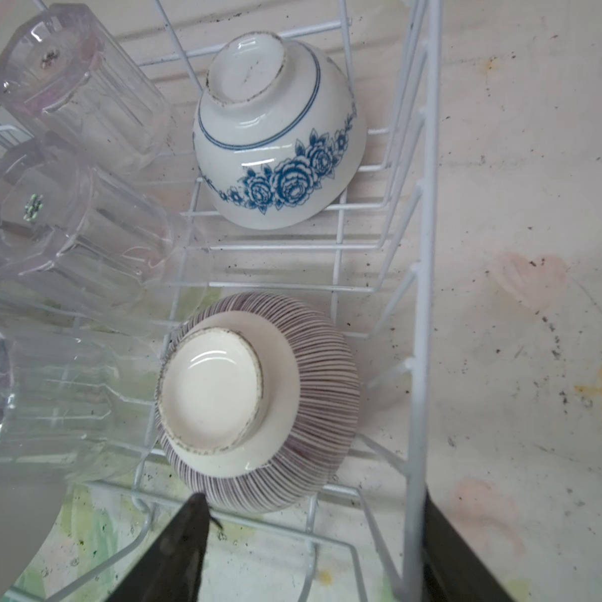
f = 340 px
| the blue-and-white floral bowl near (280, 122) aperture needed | 9.7 centimeters |
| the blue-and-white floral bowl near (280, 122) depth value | 17.7 centimeters |
